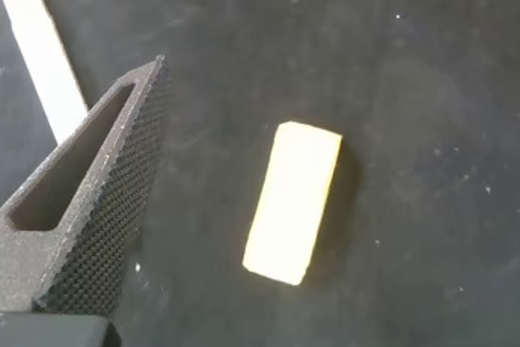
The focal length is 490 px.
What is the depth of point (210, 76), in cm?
24.6
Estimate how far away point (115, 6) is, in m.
0.251
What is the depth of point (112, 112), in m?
0.104
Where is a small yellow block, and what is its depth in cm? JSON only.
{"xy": [305, 151], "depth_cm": 20.8}
